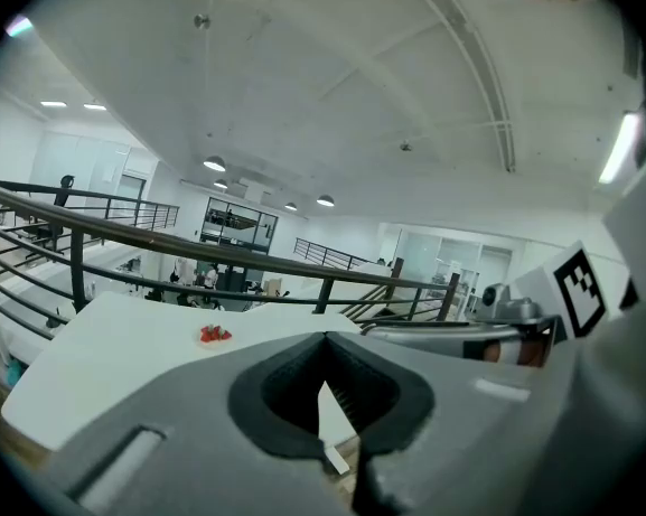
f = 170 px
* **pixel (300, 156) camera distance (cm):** 454
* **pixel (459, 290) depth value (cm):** 424
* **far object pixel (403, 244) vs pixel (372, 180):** pixel (403, 244)
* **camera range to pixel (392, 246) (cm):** 562
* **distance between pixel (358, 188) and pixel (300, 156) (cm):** 206
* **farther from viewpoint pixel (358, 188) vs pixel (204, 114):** pixel (358, 188)
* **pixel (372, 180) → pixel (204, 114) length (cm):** 480
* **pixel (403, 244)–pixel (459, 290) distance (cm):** 239
